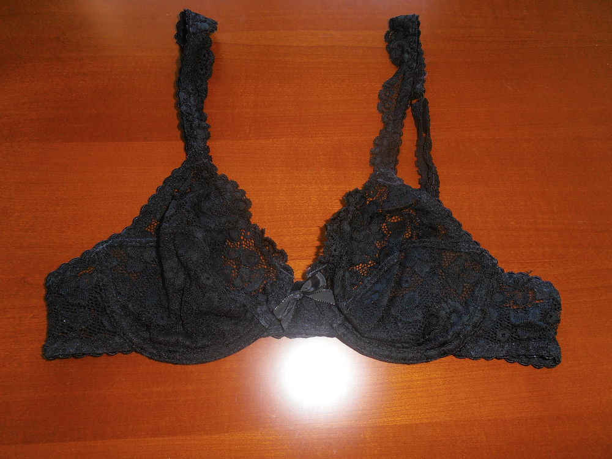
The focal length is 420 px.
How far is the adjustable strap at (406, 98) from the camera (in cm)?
38.4
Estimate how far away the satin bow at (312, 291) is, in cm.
31.9
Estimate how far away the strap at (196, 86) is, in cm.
39.5
